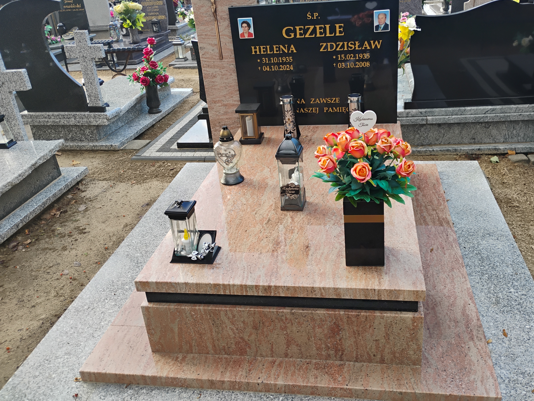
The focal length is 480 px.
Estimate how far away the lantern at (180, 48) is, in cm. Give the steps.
Opposite edges: (177, 37), (181, 61)
Physical span ≈ 33.3 cm
Span in pixels = sqrt((181 - 177)^2 + (61 - 37)^2) = 24 px
Depth = focal length * physical span / span in pixels = 480 * 33.3 / 24 = 666.0 cm
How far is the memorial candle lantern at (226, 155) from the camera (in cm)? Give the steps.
Opposite edges: (223, 125), (236, 184)
Physical span ≈ 30.9 cm
Span in pixels = sqrt((236 - 223)^2 + (184 - 125)^2) = 60 px
Depth = focal length * physical span / span in pixels = 480 * 30.9 / 60 = 247.2 cm
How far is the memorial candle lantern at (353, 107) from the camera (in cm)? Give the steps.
Opposite edges: (351, 93), (352, 125)
Physical span ≈ 19.5 cm
Span in pixels = sqrt((352 - 351)^2 + (125 - 93)^2) = 32 px
Depth = focal length * physical span / span in pixels = 480 * 19.5 / 32 = 292.5 cm
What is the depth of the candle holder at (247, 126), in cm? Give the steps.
Opposite edges: (246, 103), (252, 144)
Physical span ≈ 24.5 cm
Span in pixels = sqrt((252 - 246)^2 + (144 - 103)^2) = 41 px
Depth = focal length * physical span / span in pixels = 480 * 24.5 / 41 = 286.8 cm
